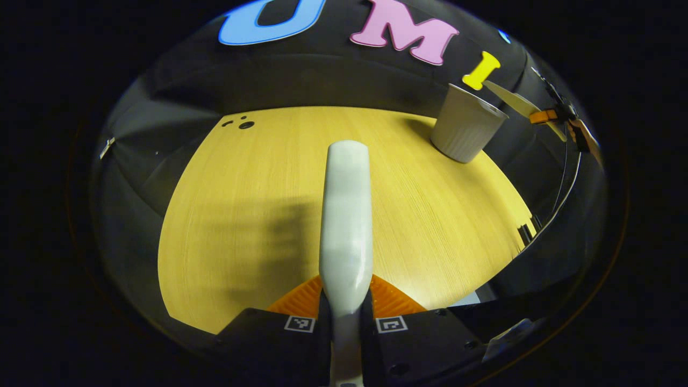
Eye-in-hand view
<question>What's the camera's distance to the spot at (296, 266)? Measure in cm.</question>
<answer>It's about 22.1 cm away.</answer>
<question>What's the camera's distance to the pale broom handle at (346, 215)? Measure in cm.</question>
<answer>It's about 11.4 cm away.</answer>
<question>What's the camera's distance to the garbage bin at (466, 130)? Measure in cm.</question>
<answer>It's about 33.4 cm away.</answer>
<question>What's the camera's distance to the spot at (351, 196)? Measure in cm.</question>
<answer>It's about 12.1 cm away.</answer>
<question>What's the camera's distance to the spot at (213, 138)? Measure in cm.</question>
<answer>It's about 39.9 cm away.</answer>
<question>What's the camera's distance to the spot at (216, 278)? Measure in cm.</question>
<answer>It's about 18.0 cm away.</answer>
